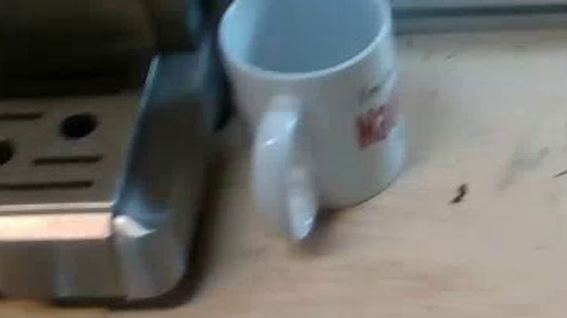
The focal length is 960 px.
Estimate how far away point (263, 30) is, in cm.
48.9
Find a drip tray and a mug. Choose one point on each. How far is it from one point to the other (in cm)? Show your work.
Drip tray: pixel (2, 180), depth ≈ 45.7 cm
Mug: pixel (323, 85), depth ≈ 43.4 cm
Gap in the image plane ≈ 15.8 cm
Depth gap = 45.7 − 43.4 = 2.3 cm
Straight-line distance = √(gap in the image plane² + depth gap²) = √(15.8² + 2.3²) = 16.0 cm
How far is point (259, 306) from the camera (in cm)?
46.4
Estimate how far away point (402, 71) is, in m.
0.570
